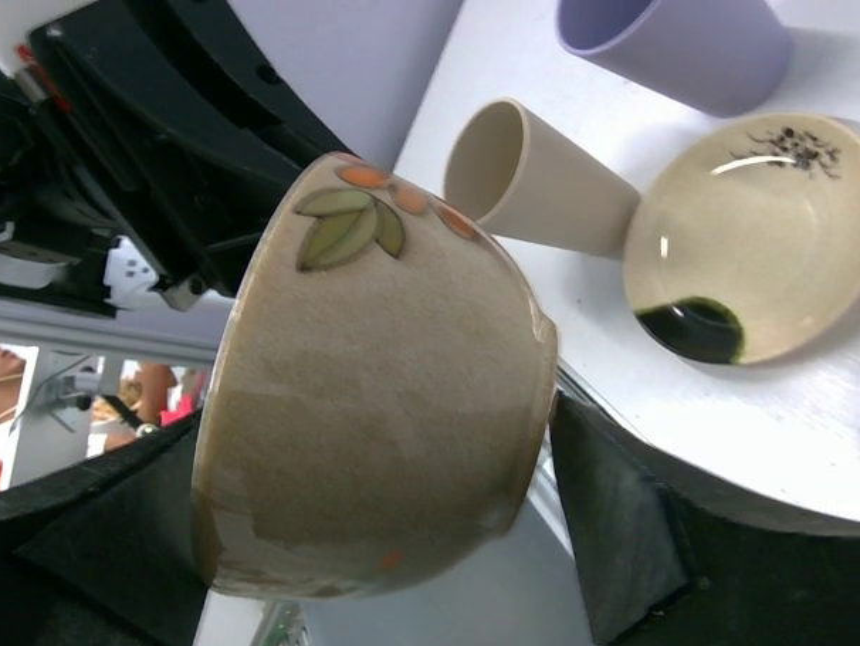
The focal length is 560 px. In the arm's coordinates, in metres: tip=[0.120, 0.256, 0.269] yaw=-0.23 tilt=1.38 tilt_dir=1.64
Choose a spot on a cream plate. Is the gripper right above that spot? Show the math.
Cream plate: pixel (741, 256)
Where the gripper would land: (843, 468)
Error right in the image ≈ -0.023 m
Error up in the image ≈ 0.130 m
Image right, in the arm's axes = (cos(yaw), sin(yaw)) = (cos(-0.23), sin(-0.23)) = (0.974, -0.228)
Image up, in the arm's axes = (-sin(yaw), cos(yaw)) = (0.228, 0.974)
Move = error right * image right + error up * image up = -0.023 * (0.974, -0.228) + 0.130 * (0.228, 0.974) = (0.007, 0.132) m
New position = tip + move = (0.120, 0.256) + (0.007, 0.132) = (0.127, 0.388) m
Distance to move = sqrt(0.007^2 + 0.132^2) = 0.132 m
Lined up (within 0.02 m)? 0.132 >= 0.02, so no
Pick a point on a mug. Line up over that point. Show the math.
Mug: pixel (382, 396)
Where the gripper would land: (843, 468)
Error right in the image ≈ 0.040 m (as if seen from straight overhead; perspective puts the point's pixel left of the landing spot)
Error up in the image ≈ -0.009 m (as if seen from straight overhead; perspective puts the point's pixel above the landing spot)
Image right, in the arm's axes = (cos(yaw), sin(yaw)) = (cos(-0.23), sin(-0.23)) = (0.974, -0.228)
Image up, in the arm's axes = (-sin(yaw), cos(yaw)) = (0.228, 0.974)
Move = error right * image right + error up * image up = 0.040 * (0.974, -0.228) + (-0.009) * (0.228, 0.974) = (0.037, -0.018) m
New position = tip + move = (0.120, 0.256) + (0.037, -0.018) = (0.157, 0.238) m
Distance to move = sqrt(0.037^2 + (-0.018)^2) = 0.041 m
Lined up before moving (within 0.02 m)? 0.041 >= 0.02, so no
